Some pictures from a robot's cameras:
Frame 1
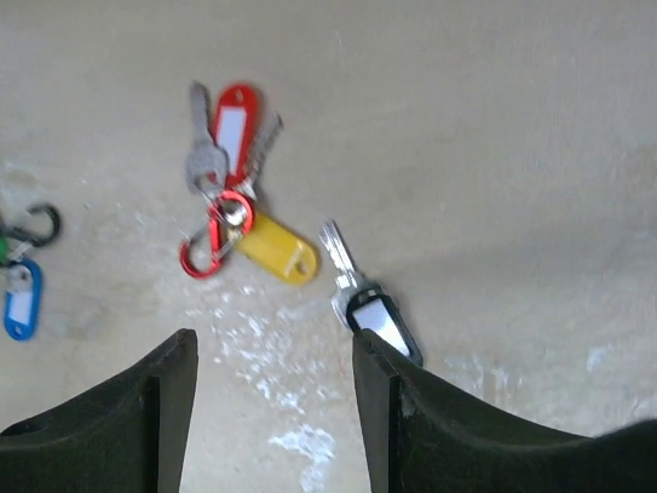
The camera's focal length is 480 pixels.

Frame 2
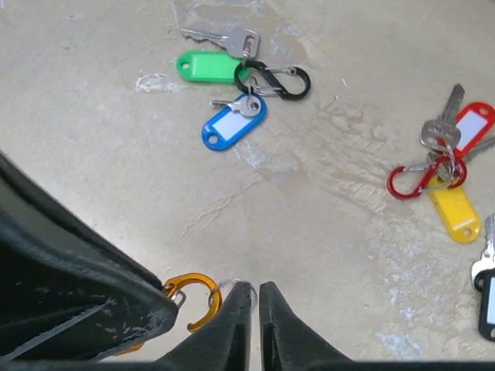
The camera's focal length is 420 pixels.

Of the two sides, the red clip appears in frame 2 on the right.
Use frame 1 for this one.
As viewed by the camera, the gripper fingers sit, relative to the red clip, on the right.
